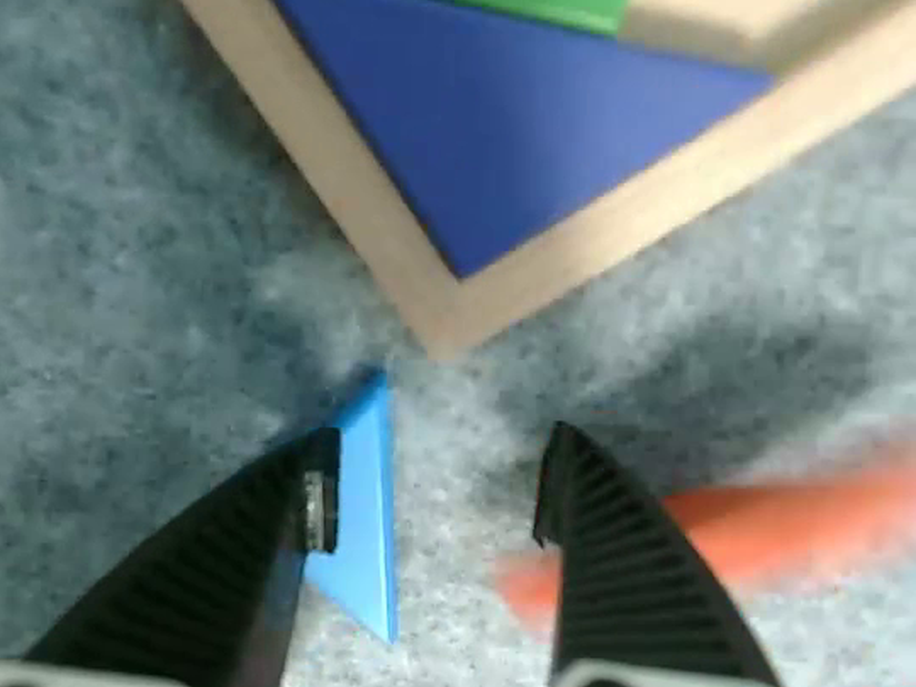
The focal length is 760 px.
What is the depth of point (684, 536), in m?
0.096
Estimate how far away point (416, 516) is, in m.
0.135
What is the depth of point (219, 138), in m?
0.108
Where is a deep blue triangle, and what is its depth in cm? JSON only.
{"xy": [502, 119], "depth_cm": 9.9}
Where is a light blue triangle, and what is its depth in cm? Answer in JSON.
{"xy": [357, 577], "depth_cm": 13.1}
